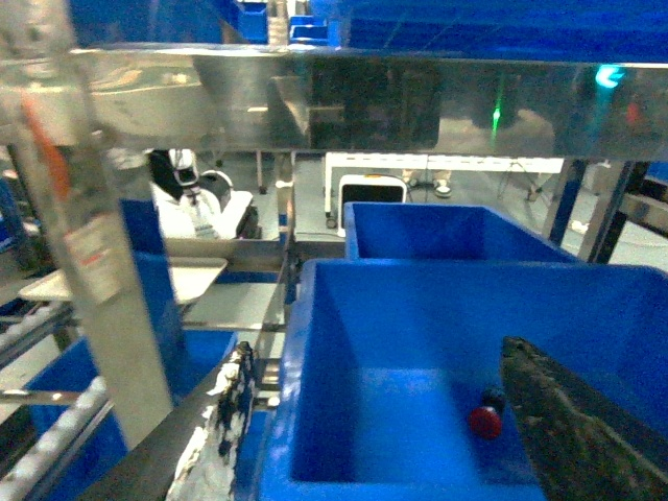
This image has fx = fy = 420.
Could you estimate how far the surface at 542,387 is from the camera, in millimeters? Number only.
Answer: 82
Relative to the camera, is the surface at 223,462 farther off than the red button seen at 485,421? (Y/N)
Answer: N
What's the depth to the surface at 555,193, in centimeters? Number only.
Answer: 93.3
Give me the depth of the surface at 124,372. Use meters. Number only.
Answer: 0.243
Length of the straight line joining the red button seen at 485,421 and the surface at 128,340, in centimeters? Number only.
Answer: 41.6
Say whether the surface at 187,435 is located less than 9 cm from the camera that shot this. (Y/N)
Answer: Y
